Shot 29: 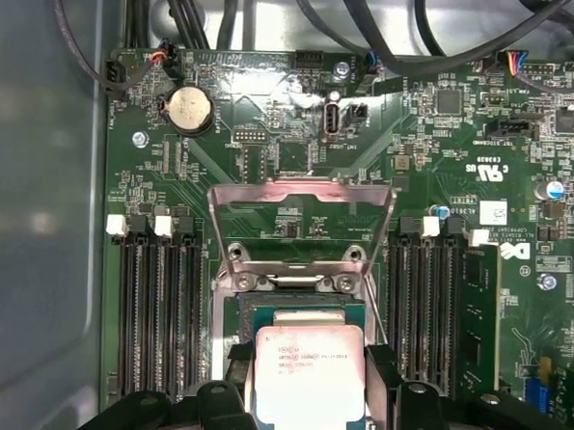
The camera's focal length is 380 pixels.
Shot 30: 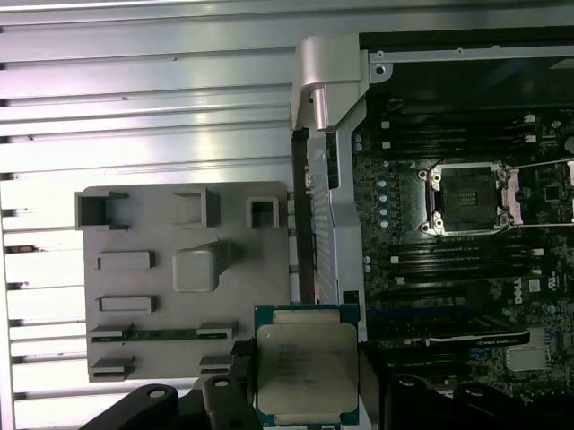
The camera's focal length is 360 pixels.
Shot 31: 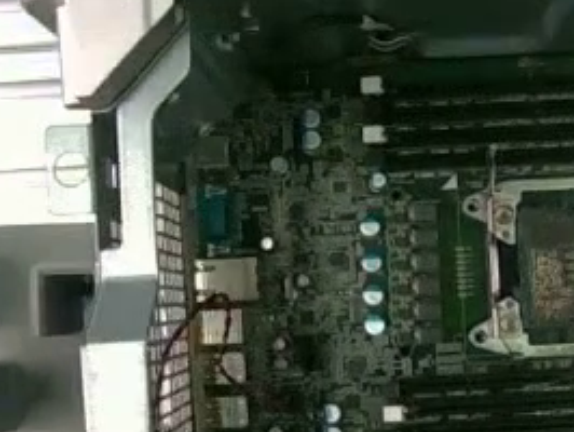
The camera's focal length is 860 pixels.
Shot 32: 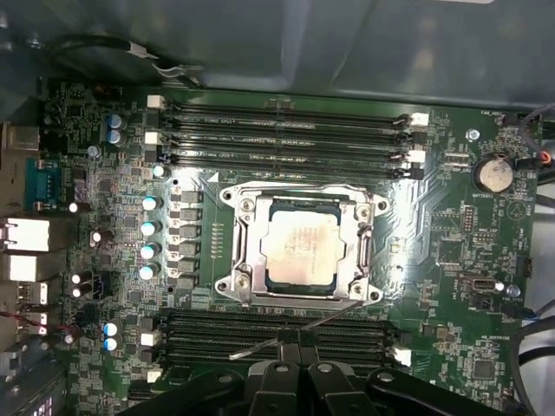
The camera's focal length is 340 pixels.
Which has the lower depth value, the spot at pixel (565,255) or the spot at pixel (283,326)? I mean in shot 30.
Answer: The spot at pixel (283,326)
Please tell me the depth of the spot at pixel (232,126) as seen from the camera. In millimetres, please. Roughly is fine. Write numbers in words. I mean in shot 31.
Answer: Three hundred seventy-eight millimetres
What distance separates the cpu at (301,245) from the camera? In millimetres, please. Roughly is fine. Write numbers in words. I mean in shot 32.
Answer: Two hundred five millimetres
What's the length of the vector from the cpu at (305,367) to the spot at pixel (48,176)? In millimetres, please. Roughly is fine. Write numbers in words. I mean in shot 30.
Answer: Three hundred seventy-two millimetres
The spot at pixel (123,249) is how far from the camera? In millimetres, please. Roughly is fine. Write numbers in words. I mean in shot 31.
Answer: Two hundred thirty-nine millimetres
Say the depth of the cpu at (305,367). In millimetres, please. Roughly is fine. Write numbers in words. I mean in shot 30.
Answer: One hundred forty-five millimetres
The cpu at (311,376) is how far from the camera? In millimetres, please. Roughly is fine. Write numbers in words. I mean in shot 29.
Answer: One hundred forty-five millimetres
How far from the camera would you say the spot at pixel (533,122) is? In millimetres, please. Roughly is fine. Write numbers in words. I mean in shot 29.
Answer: One hundred eighty-three millimetres
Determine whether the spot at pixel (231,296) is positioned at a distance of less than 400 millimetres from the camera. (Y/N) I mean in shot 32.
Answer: Y
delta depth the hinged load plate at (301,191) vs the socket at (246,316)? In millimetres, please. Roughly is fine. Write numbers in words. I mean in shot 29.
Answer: Thirty-one millimetres
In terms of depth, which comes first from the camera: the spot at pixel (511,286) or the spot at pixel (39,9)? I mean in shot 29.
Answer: The spot at pixel (39,9)
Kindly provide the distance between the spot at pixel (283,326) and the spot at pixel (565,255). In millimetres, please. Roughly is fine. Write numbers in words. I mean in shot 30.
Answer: Three hundred seventy-five millimetres
